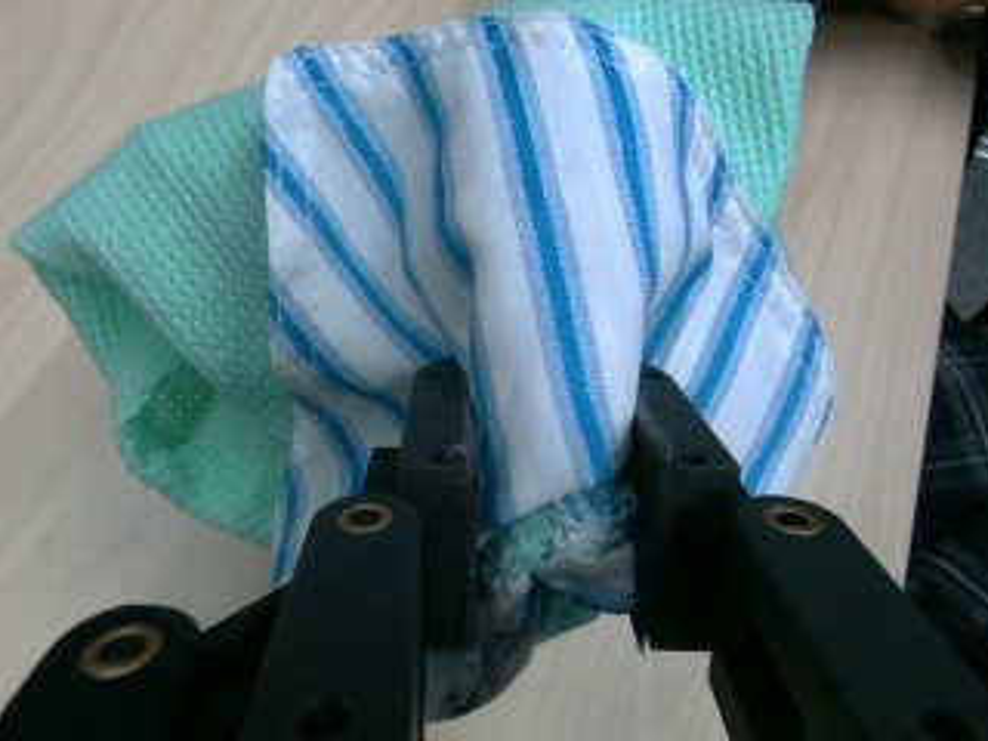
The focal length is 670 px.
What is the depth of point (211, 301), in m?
0.114
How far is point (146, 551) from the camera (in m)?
0.198
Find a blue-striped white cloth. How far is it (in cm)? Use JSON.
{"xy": [517, 233], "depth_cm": 8.6}
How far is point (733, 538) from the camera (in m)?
0.071
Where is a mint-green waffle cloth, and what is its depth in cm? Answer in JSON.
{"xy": [143, 245], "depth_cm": 11.0}
